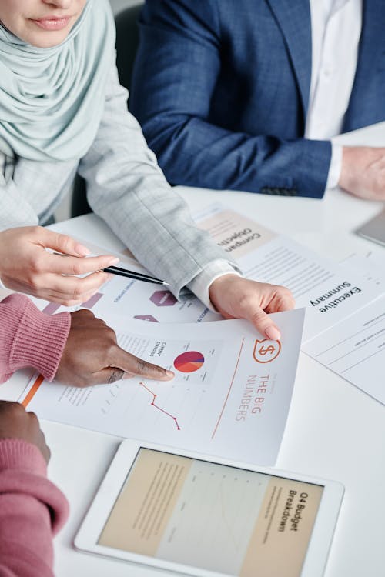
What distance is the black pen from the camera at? 1106 millimetres.
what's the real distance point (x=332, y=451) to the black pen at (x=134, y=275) 299 millimetres.
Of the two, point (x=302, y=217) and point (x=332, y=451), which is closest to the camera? Point (x=332, y=451).
